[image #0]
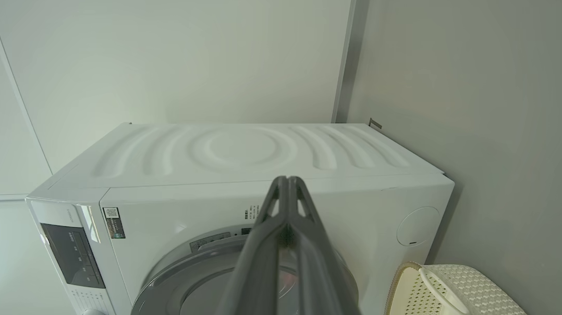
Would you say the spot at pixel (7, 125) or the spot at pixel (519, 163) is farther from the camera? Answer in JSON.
{"estimate": "spot at pixel (7, 125)"}
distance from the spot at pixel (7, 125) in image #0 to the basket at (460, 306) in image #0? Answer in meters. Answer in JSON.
{"estimate_m": 1.212}
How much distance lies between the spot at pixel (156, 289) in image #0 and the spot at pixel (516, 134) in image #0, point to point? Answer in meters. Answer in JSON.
{"estimate_m": 0.672}
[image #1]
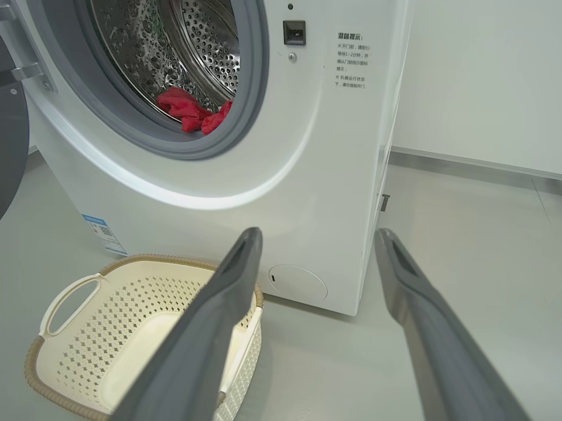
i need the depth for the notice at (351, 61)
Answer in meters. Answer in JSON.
{"estimate_m": 0.245}
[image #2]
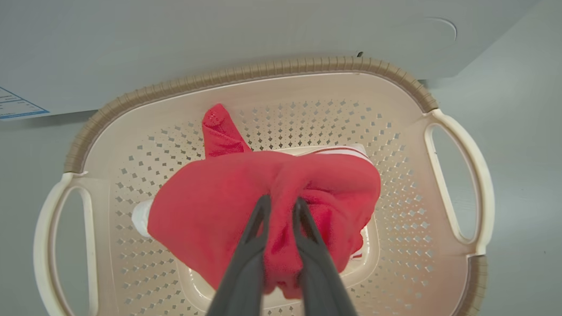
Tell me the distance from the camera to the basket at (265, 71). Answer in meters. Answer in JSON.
{"estimate_m": 0.198}
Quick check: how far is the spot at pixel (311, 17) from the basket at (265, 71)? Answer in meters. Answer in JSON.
{"estimate_m": 0.060}
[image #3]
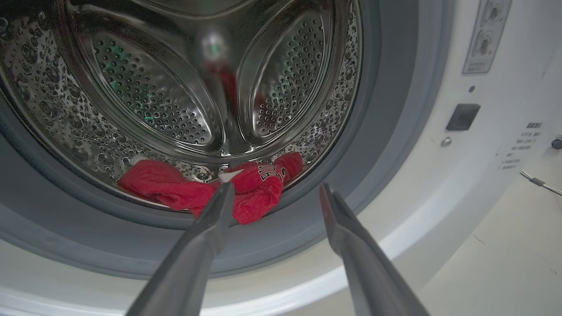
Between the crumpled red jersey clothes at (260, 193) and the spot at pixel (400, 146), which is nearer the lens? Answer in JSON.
{"estimate": "spot at pixel (400, 146)"}
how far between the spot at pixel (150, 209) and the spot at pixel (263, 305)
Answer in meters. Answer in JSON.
{"estimate_m": 0.162}
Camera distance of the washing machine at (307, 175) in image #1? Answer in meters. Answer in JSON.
{"estimate_m": 0.337}
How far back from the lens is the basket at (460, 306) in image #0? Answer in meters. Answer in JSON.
{"estimate_m": 0.397}
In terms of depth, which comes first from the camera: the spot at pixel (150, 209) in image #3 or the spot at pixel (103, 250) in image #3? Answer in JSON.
{"estimate": "spot at pixel (103, 250) in image #3"}
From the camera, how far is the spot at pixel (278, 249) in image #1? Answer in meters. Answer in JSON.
{"estimate_m": 0.443}
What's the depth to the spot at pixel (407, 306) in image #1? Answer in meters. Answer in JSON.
{"estimate_m": 0.072}
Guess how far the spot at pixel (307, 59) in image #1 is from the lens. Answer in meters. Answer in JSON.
{"estimate_m": 0.271}
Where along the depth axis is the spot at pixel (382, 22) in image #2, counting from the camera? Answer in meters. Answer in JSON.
{"estimate_m": 0.225}
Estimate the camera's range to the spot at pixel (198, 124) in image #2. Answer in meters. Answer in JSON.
{"estimate_m": 0.240}
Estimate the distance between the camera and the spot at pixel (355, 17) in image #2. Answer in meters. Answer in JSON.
{"estimate_m": 0.215}
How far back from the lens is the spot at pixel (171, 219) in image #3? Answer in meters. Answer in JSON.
{"estimate_m": 0.223}
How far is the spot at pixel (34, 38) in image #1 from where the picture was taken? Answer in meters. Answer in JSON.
{"estimate_m": 0.386}
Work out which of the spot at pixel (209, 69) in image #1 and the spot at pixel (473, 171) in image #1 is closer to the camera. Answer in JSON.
{"estimate": "spot at pixel (209, 69) in image #1"}
